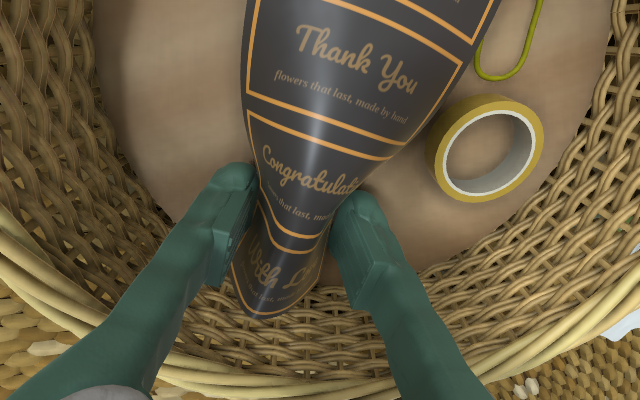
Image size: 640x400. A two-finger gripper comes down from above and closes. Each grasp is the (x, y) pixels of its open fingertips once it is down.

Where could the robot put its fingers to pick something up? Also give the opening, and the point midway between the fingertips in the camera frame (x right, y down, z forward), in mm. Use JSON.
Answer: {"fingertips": [[422, 203], [543, 78]], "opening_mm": 66, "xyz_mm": [66, -22, 140]}

